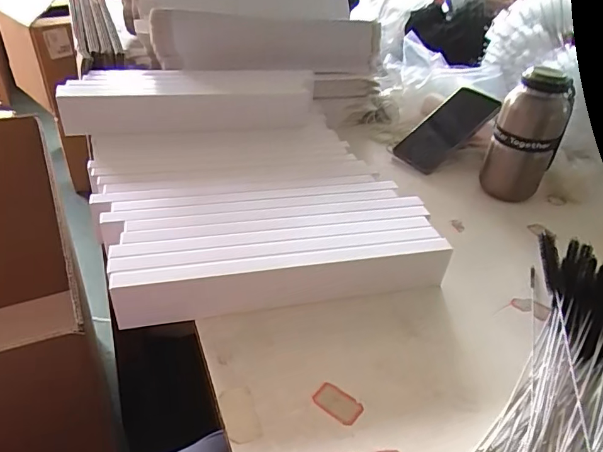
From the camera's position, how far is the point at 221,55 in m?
0.757

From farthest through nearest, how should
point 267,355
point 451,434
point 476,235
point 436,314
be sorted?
point 476,235
point 436,314
point 267,355
point 451,434

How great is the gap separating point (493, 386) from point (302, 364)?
0.155m

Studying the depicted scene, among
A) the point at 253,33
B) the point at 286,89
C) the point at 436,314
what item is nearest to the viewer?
the point at 436,314

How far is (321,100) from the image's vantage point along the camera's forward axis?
72.0 centimetres

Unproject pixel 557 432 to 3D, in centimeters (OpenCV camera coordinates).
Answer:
(18.4, 14.8, 33.7)

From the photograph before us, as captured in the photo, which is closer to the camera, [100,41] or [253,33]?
[253,33]

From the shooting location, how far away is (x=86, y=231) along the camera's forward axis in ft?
4.452

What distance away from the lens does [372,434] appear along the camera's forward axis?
0.342m

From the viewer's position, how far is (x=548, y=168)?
2.027 ft

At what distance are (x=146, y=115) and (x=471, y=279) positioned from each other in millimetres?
434

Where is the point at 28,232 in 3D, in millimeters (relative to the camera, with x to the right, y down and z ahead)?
(-622, 15, 1065)

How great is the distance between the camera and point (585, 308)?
1.386ft

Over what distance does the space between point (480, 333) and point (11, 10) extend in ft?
6.867

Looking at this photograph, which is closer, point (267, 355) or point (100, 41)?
point (267, 355)

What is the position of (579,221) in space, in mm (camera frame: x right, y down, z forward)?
(356, -6, 599)

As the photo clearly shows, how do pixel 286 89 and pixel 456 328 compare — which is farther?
pixel 286 89

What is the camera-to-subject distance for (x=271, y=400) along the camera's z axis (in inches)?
14.23

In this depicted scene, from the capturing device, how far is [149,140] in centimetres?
60.4

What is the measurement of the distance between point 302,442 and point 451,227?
13.18 inches

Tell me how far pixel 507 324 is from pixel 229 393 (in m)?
0.261

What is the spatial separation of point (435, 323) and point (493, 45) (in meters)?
0.546

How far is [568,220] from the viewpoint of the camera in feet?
1.977
